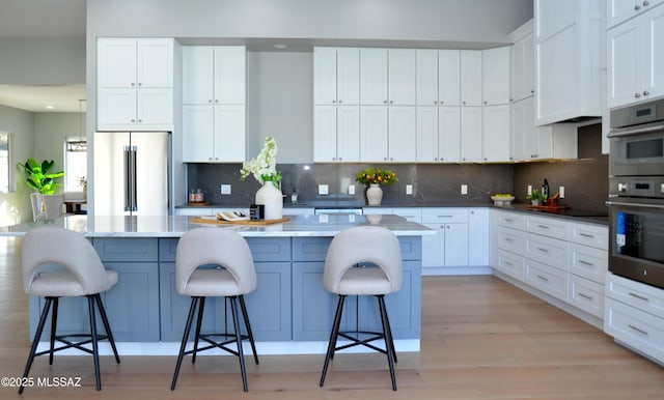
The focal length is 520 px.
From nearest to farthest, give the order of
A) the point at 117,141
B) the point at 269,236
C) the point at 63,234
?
the point at 63,234
the point at 269,236
the point at 117,141

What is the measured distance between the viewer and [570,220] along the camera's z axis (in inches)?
169

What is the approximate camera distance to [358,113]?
6051 millimetres

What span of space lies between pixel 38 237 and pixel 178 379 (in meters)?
1.10

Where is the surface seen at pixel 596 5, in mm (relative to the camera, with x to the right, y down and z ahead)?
(2132, -1571, 4203)

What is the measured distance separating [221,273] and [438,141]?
3.84 metres

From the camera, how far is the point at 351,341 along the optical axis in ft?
11.2

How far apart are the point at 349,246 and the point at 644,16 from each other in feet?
7.68

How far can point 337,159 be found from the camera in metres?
6.08

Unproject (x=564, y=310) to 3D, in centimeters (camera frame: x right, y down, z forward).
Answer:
(201, 96, 450)

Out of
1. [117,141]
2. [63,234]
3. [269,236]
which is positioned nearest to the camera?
[63,234]

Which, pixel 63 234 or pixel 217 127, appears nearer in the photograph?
pixel 63 234

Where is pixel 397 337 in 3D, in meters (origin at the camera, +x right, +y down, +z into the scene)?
(0.43, 0.90, 3.42)

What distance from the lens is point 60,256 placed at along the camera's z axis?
280 centimetres

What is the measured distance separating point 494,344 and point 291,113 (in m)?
3.86

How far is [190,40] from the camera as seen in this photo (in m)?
5.71

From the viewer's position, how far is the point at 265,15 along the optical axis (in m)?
5.59

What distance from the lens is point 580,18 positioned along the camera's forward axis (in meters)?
4.21

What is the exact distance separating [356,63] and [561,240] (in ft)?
9.85

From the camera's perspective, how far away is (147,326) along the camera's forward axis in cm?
337

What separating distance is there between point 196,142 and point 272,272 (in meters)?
3.03

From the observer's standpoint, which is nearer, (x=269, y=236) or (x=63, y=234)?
(x=63, y=234)

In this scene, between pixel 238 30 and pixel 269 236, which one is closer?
pixel 269 236
